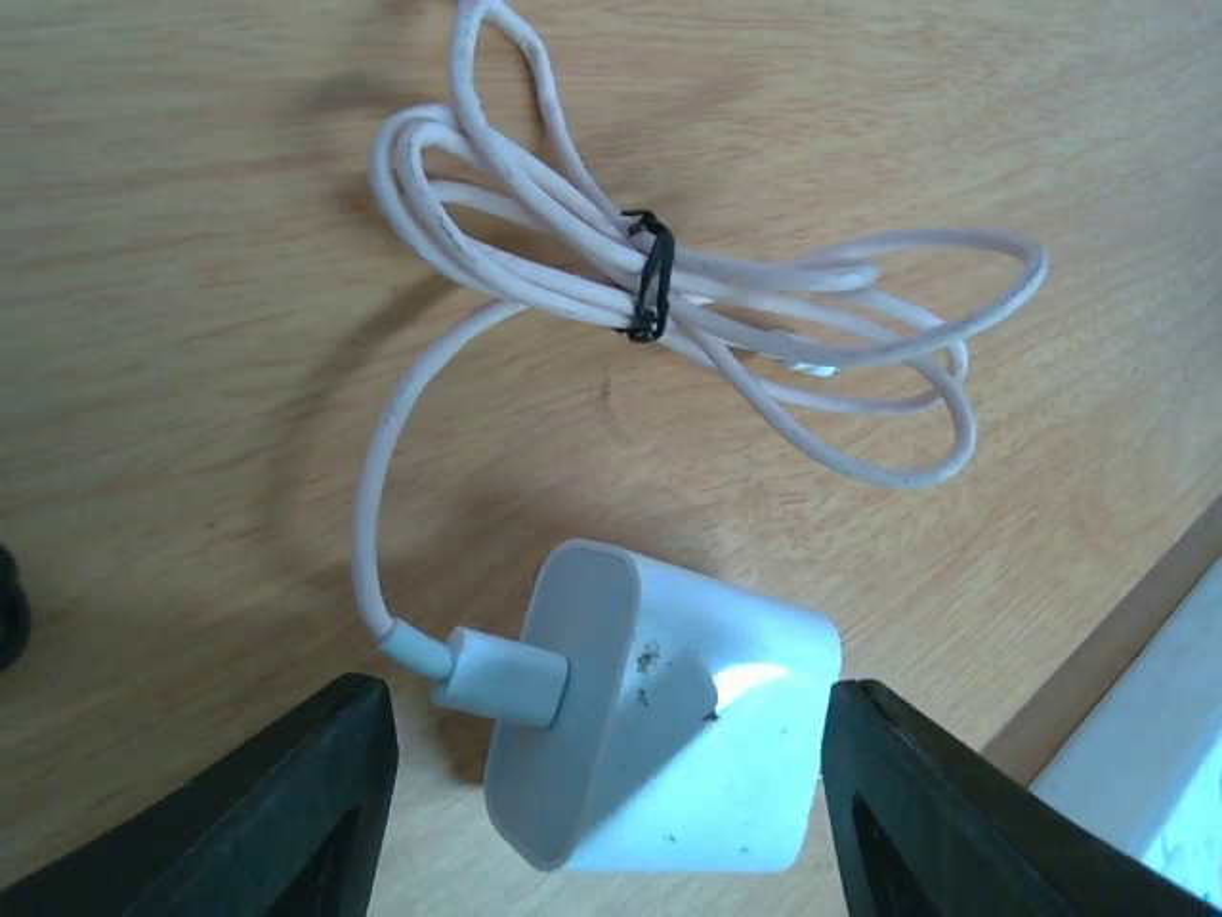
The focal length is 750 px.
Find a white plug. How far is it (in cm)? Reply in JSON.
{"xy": [676, 755], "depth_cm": 9.8}
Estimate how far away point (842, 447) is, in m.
0.16
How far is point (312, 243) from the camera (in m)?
0.10
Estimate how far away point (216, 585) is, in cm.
9.2
